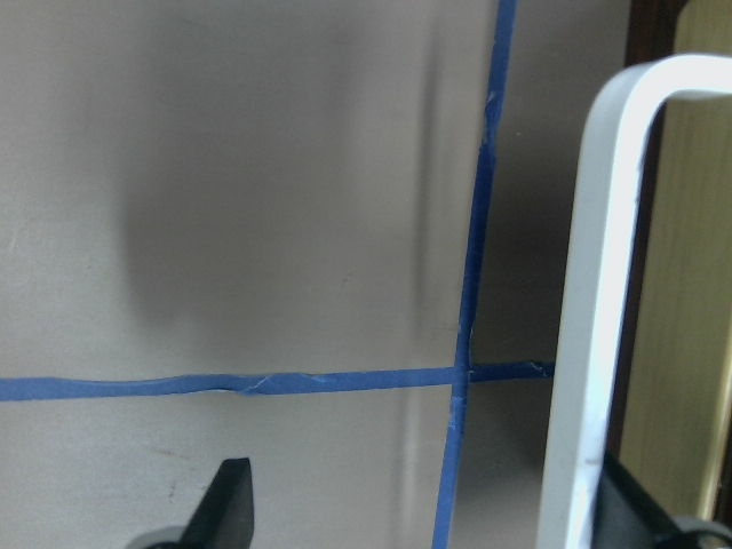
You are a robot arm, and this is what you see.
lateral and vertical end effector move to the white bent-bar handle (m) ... right 0.055 and up 0.104
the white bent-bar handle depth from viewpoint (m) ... 0.138
